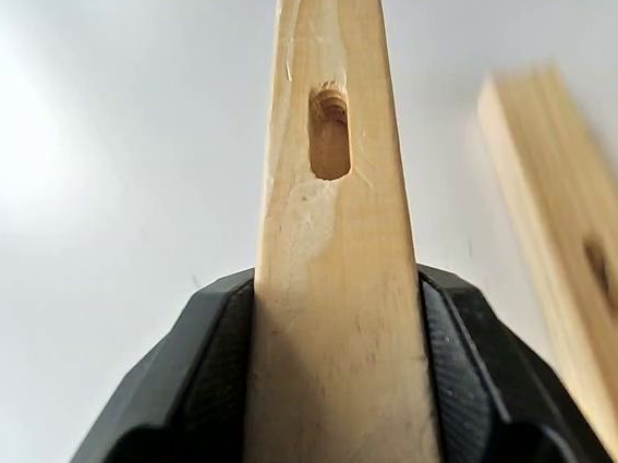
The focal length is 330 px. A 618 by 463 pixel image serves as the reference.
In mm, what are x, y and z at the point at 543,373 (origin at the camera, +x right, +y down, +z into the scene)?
(39, 23, 51)

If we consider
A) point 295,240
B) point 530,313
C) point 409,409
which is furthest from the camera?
point 530,313

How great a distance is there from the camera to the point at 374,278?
75mm

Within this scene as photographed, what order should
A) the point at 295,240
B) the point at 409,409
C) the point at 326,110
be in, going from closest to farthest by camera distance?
the point at 409,409 < the point at 295,240 < the point at 326,110

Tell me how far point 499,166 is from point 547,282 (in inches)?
2.42

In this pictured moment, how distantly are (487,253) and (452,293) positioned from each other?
0.280ft

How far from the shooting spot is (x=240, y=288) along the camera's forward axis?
0.074 metres

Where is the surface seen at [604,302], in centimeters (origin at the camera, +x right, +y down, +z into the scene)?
(10.3, 2.5, 10.8)

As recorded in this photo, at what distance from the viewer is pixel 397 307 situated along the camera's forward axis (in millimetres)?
71

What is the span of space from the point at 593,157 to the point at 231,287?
0.154 m

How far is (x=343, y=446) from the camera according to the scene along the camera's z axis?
0.060m

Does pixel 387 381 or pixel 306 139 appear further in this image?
pixel 306 139

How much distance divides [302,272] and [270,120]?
4.8 cm

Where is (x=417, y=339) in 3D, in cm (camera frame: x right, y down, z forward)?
(2.3, 2.3, 6.8)

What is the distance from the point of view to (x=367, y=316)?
0.071 m

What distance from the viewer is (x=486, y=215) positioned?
14.8 cm

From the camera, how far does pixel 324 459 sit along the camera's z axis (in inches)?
2.37

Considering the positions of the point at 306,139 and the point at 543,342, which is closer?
the point at 306,139

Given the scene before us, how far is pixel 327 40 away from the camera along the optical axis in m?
0.107

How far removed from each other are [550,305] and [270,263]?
112mm

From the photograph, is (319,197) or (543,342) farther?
(543,342)

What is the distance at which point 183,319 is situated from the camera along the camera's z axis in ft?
0.217

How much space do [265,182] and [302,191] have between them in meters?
0.012
